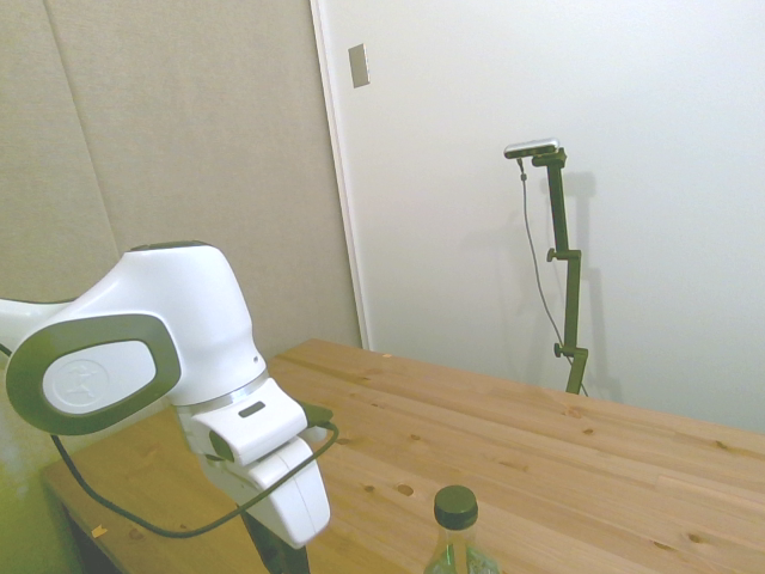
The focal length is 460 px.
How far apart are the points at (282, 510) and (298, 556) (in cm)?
10.8
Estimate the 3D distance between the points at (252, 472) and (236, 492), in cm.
10.1
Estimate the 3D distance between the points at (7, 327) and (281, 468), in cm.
27.2
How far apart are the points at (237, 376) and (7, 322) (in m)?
0.21
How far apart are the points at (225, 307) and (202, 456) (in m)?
0.20
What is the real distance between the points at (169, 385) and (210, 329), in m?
0.05
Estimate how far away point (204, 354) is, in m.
0.38
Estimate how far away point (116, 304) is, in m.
0.35
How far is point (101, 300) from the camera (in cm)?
35.0
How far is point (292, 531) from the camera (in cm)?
35.8
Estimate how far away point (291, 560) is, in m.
0.42
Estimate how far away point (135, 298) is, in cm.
35.6
